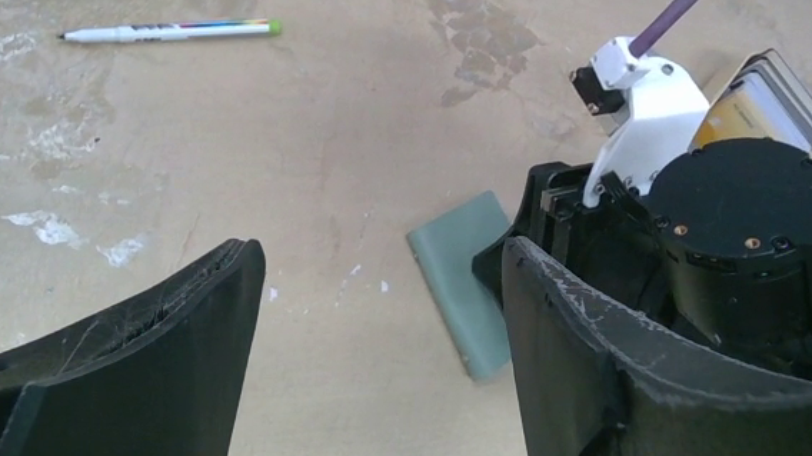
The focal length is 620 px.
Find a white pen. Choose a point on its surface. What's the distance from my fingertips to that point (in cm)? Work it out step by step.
Where the fingertips would meet: pixel (380, 253), depth ≈ 14.8 cm
White pen: pixel (245, 27), depth ≈ 40.4 cm
Forward = object depth - fingertip depth = 40.4 - 14.8 = 25.6 cm
Right of the fingertips ≈ -10.2 cm
Down from the fingertips ≈ -10.4 cm
Straight-line distance = √(forward² + right² + down²) = √(25.6² + (-10.2)² + (-10.4)²) = 29.5 cm
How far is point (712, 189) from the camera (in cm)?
20.8
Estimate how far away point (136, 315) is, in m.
0.092
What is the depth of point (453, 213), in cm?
43.0
